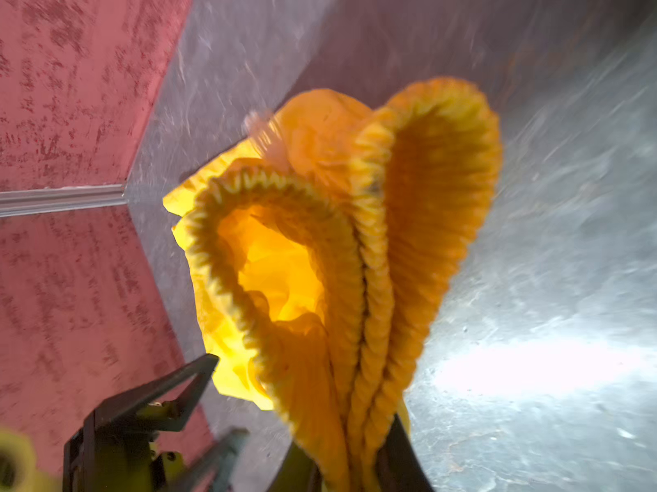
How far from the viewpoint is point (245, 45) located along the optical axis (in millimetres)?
305

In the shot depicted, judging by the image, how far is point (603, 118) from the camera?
5.39 inches

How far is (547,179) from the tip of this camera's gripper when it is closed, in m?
0.17

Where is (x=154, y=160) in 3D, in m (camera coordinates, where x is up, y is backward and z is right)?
(0.149, -0.528, -0.319)

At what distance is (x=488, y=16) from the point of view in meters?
0.16

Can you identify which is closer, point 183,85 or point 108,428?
point 108,428

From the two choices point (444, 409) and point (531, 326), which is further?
point (444, 409)

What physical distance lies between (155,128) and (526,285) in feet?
1.91

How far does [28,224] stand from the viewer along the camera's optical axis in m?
0.62

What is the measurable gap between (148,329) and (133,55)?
1.786 feet

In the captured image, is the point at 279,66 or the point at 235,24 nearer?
the point at 279,66

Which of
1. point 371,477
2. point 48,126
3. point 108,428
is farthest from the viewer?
point 48,126

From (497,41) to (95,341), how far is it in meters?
0.82

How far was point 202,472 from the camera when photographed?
6.94 inches

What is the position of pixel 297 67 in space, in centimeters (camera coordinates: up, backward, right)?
(16.1, -26.4, -2.9)

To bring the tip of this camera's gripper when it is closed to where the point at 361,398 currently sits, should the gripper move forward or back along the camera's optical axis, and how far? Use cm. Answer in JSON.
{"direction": "back", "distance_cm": 2.5}

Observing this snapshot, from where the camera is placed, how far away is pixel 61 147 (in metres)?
0.54

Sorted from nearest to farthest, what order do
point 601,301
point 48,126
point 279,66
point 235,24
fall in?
1. point 601,301
2. point 279,66
3. point 235,24
4. point 48,126

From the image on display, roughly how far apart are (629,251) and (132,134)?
0.74 m

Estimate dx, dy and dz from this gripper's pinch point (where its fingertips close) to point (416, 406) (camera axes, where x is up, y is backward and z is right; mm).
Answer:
(-94, -165, 80)

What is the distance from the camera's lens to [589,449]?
0.18 meters

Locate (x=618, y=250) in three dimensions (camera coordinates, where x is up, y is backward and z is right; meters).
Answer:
(-0.003, -0.145, 0.164)

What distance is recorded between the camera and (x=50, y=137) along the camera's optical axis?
1.651 feet

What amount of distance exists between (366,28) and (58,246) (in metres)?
0.77

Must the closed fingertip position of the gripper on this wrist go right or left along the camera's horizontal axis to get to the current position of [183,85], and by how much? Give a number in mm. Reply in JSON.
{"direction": "left", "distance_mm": 211}

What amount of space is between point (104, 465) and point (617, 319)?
330mm

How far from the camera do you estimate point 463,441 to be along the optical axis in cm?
23.6
